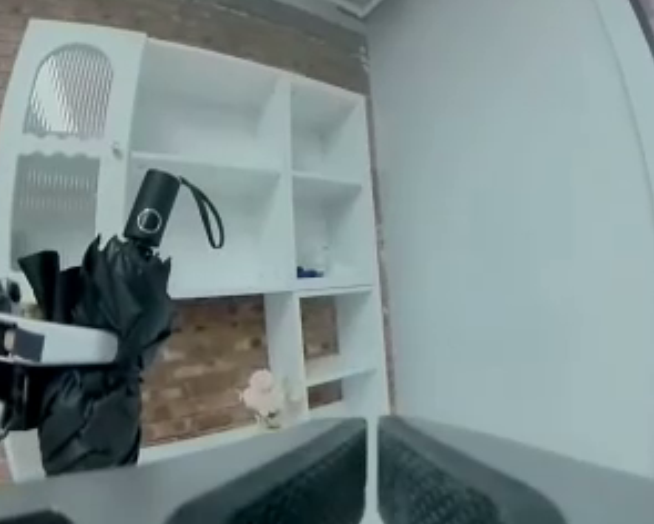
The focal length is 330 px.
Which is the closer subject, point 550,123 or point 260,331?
point 550,123

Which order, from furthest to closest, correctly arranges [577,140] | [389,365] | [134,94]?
[389,365]
[577,140]
[134,94]

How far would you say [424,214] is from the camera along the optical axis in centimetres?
127.4

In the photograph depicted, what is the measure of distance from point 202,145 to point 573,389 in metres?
1.361

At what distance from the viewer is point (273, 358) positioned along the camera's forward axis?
1026 millimetres

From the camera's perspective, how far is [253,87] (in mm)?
986

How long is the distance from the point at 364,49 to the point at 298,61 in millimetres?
459

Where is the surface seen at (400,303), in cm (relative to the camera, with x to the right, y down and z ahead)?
(31.0, 17.7, 139.4)

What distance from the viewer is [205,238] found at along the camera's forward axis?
39.72 inches

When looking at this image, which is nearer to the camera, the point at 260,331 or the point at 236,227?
the point at 236,227

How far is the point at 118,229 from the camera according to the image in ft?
2.187

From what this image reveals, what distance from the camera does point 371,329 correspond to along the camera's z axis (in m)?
1.049

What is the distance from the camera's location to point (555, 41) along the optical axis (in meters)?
0.778

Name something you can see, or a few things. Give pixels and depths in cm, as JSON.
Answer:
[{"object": "umbrella", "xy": [100, 320], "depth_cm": 23.3}]

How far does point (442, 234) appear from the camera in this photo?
1.199 m

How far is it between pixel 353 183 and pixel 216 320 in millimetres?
632

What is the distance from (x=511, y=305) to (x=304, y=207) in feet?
2.531

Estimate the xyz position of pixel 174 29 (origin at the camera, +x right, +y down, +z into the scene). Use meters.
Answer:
(-0.593, -0.857, 1.063)
